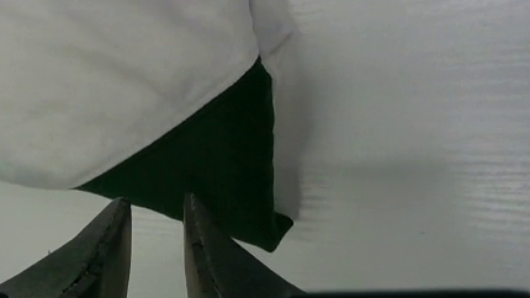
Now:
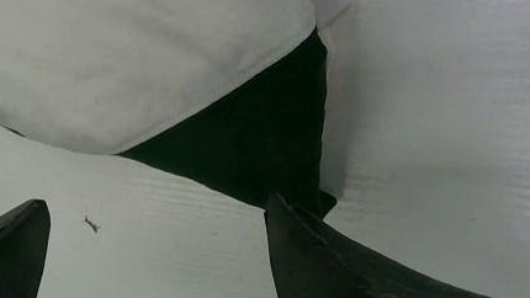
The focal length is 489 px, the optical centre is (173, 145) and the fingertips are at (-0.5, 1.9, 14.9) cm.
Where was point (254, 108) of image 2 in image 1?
[205, 137]
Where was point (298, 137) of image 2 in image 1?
[250, 163]
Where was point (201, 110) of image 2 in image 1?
[154, 141]
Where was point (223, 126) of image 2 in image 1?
[176, 155]
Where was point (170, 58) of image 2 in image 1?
[121, 92]
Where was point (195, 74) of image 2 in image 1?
[146, 106]
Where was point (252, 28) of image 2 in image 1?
[198, 60]
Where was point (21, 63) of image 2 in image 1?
out of view
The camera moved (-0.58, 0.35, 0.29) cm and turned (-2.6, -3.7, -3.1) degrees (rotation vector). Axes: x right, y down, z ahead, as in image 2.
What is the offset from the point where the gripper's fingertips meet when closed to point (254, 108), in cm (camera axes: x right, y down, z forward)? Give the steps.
Match in image 1: (205, 137)
Lens distortion: small
With the camera's turn undone = (205, 137) rotated by (2.6, 3.7, 3.1) degrees = (238, 117)
Shift in x = 238 - 254 = -16 px
Pixels from centre = 238 - 173 = 65 px
Depth = (focal length * move right - pixels from centre * move ahead) / shift = (489 * (-0.58) - 65 * 0.29) / (-16) = (-283.62 - 18.85) / (-16) = -302.47 / (-16) = 18.9 cm
Right of the camera = (x - centre x) * depth / focal length = (254 - 173) * 18.9 / 489 = 3.1 cm
Down from the camera = (y - centre y) * depth / focal length = (108 - 145) * 18.9 / 489 = -1.4 cm
From the fingertips = (right, down, depth) - fingertips = (3.1, -1.4, 18.9) - (-0.5, 1.9, 14.9) = (3.6, -3.3, 4.0) cm
Would the fingertips close on that exact spot? no
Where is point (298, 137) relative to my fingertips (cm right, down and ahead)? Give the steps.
Match in image 1: (250, 163)
Lens distortion: small
With the camera's turn undone = (250, 163) rotated by (2.6, 3.7, 3.1) degrees = (282, 146)
Shift in x = 282 - 298 = -16 px
Pixels from centre = 282 - 173 = 109 px
Depth = (focal length * move right - pixels from centre * move ahead) / shift = (489 * (-0.58) - 109 * 0.29) / (-16) = (-283.62 - 31.61) / (-16) = -315.23 / (-16) = 19.7 cm
Right of the camera = (x - centre x) * depth / focal length = (298 - 173) * 19.7 / 489 = 5.0 cm
Down from the camera = (y - centre y) * depth / focal length = (137 - 145) * 19.7 / 489 = -0.3 cm
From the fingertips = (right, down, depth) - fingertips = (5.0, -0.3, 19.7) - (-0.5, 1.9, 14.9) = (5.5, -2.2, 4.8) cm
Would the fingertips close on that exact spot? no
